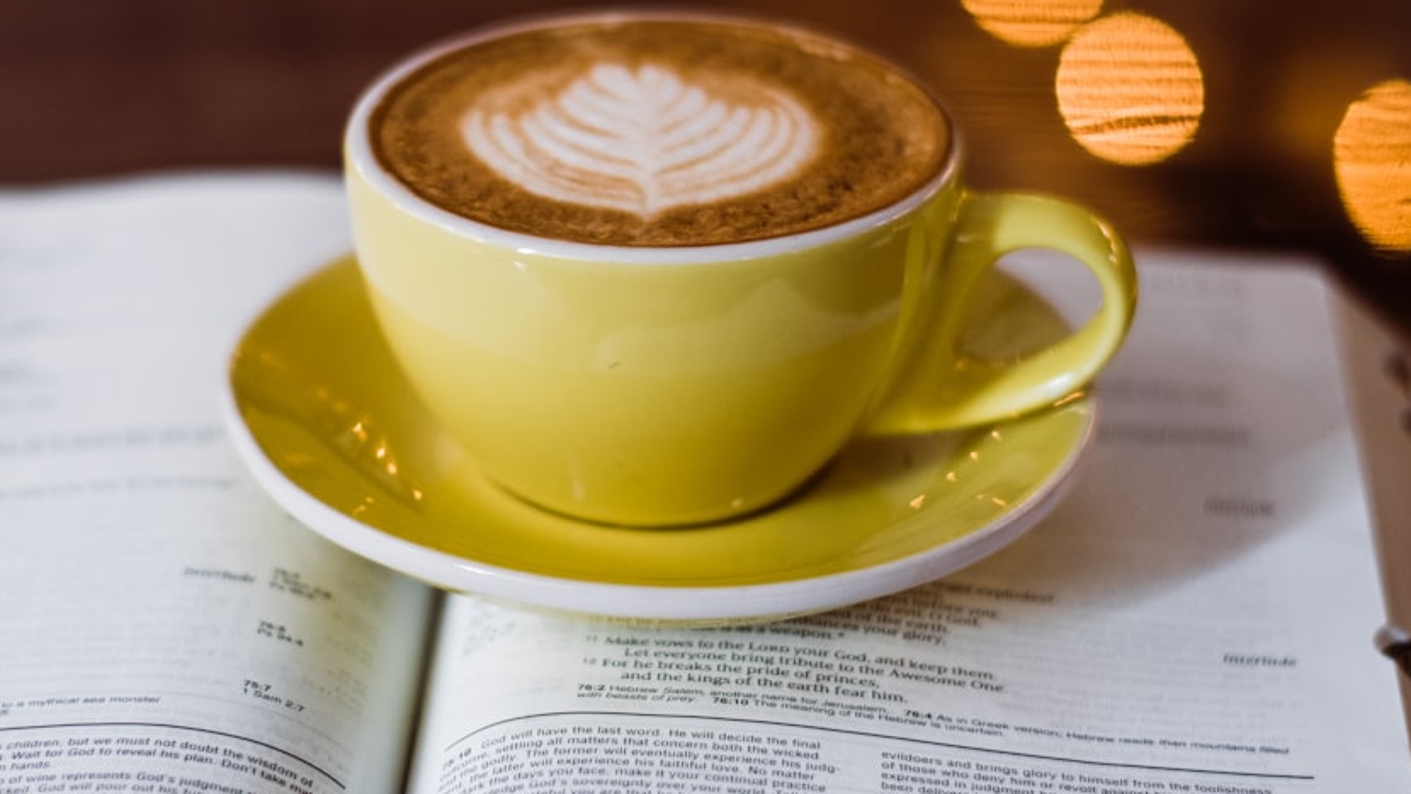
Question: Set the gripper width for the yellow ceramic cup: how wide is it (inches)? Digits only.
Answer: 3.4

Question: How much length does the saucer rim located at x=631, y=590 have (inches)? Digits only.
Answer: 4.7

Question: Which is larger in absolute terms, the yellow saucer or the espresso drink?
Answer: yellow saucer

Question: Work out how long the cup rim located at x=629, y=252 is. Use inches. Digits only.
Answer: 3.9

